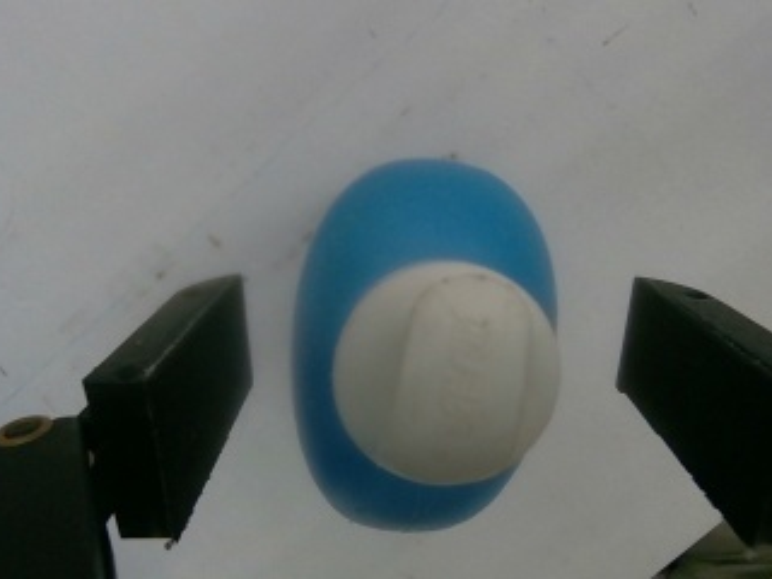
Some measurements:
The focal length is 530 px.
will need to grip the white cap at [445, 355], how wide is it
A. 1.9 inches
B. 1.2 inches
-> B. 1.2 inches
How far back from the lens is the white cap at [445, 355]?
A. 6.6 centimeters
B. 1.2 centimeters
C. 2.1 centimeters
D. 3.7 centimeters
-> A. 6.6 centimeters
